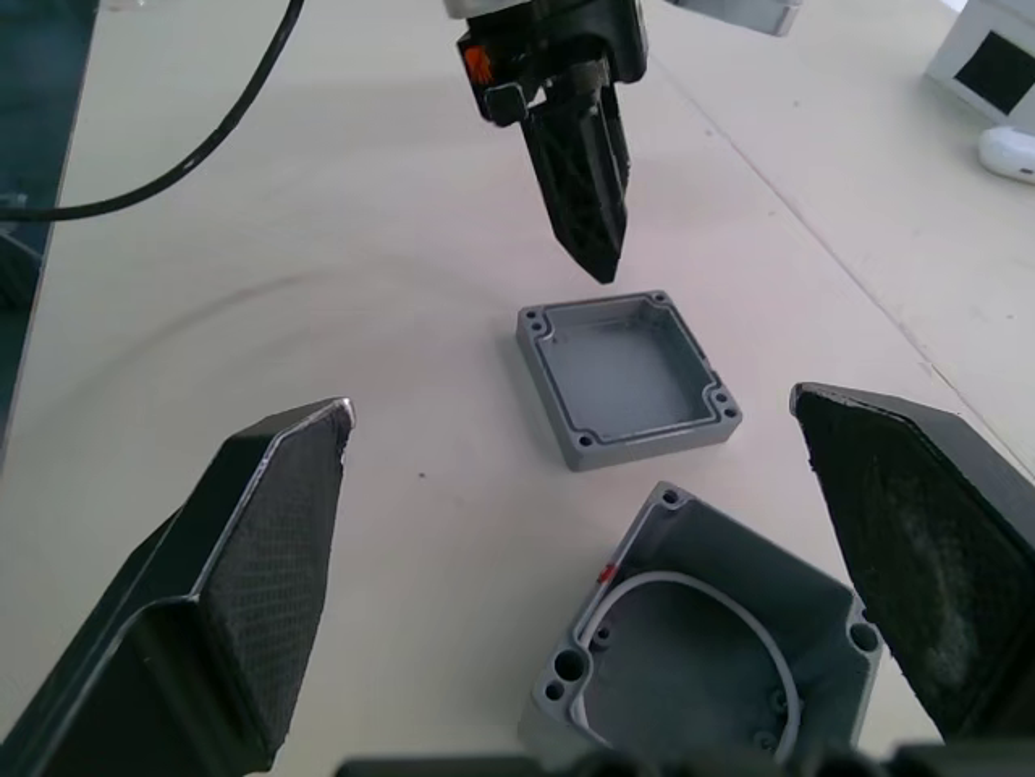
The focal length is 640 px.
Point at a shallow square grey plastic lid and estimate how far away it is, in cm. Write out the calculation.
Pixel: (631, 389)
Endpoints: (538, 392), (705, 359)
Span in pixels = √((705 - 538)² + (392 - 359)²) = 170 px
True span ≈ 7.1 cm
Depth = focal length · true span / span in pixels = 640 · 7.1 / 170 = 26.7 cm
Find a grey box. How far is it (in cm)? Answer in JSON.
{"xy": [673, 679], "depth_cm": 19.5}
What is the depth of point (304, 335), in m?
0.273
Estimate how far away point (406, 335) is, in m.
0.279
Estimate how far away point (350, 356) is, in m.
0.268
